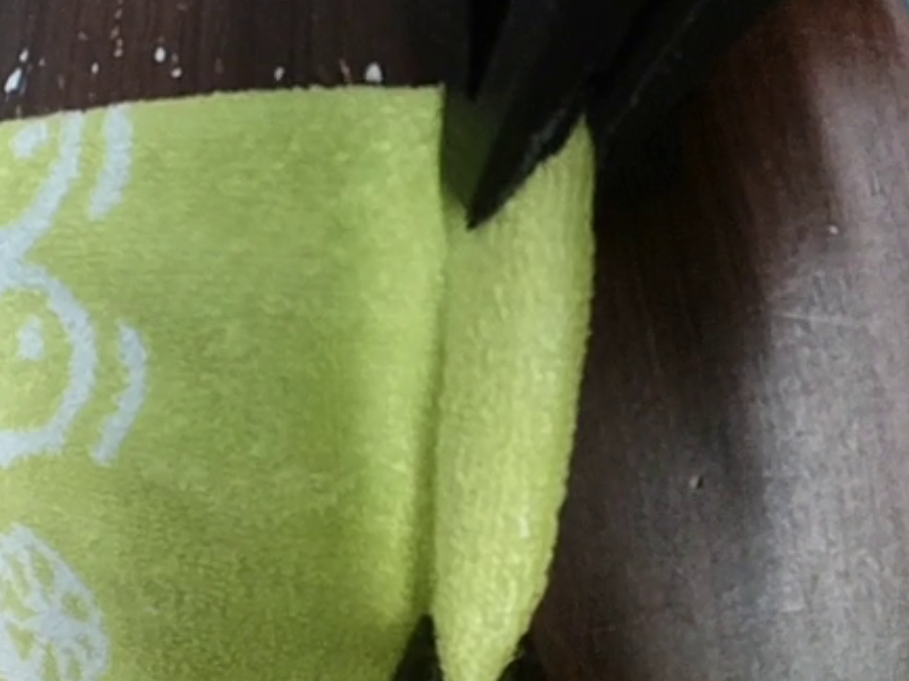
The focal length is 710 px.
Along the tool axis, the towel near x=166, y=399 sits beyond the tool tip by 2.5 cm.
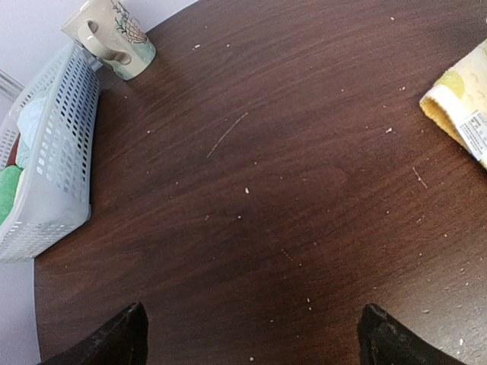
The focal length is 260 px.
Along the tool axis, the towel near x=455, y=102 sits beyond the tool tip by 9.3 cm.
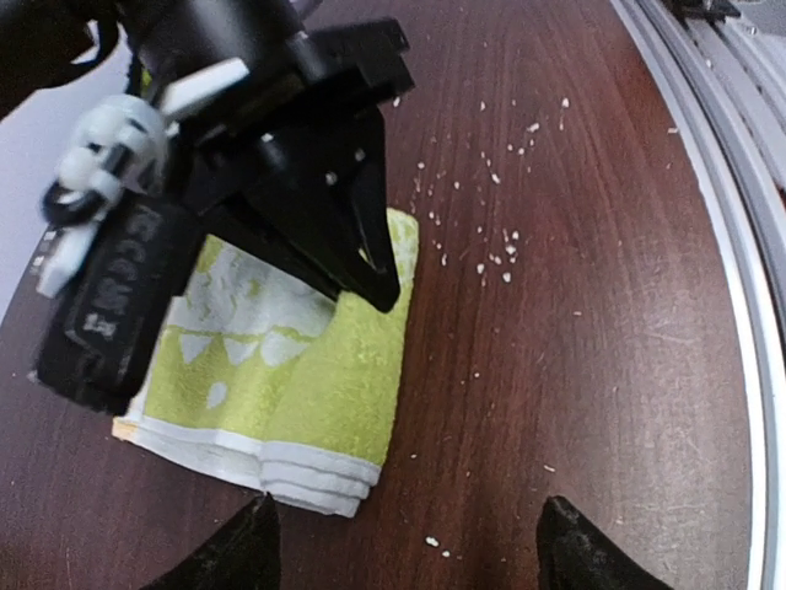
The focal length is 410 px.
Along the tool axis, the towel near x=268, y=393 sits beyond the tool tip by 6.9 cm.
